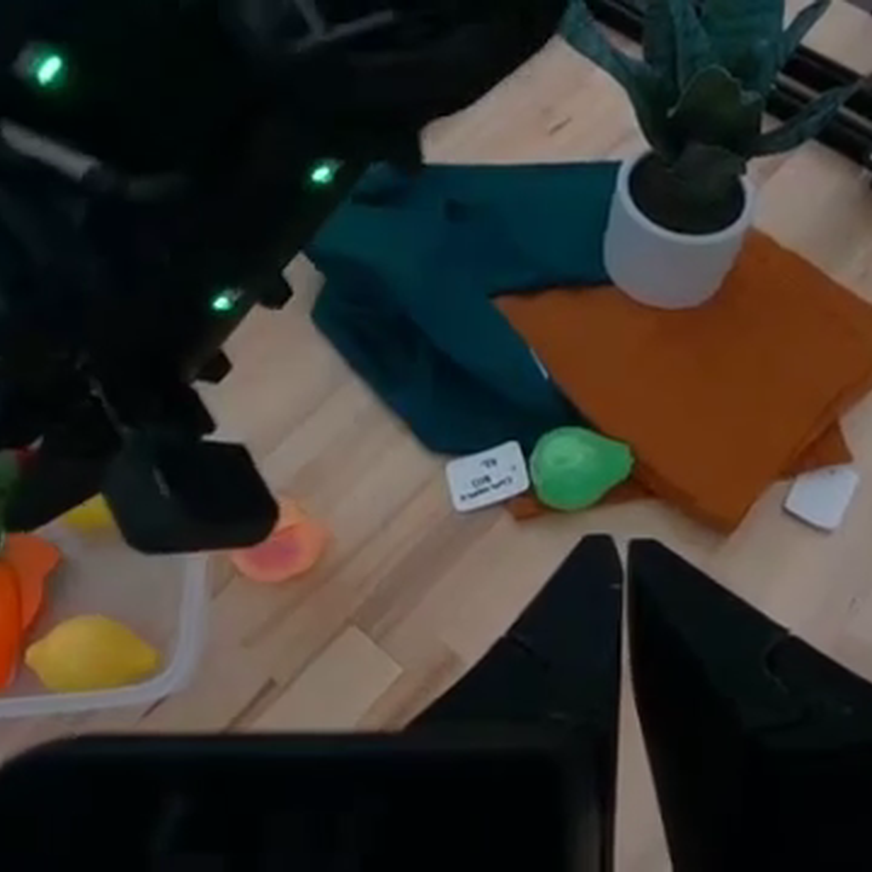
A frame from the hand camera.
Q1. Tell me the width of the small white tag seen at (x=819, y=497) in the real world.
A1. 3.7cm

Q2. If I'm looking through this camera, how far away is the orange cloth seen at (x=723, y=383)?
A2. 53.8cm

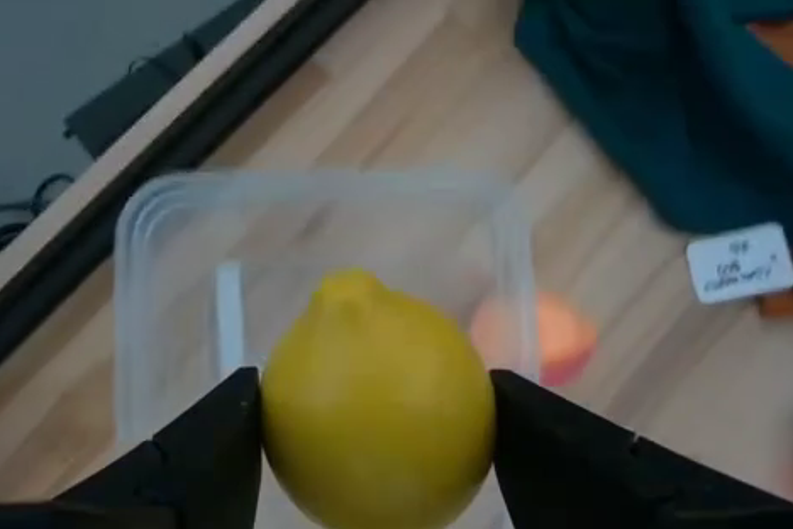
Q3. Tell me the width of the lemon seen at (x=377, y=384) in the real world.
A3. 4.1cm

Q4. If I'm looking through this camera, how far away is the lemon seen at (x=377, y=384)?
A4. 8.3cm

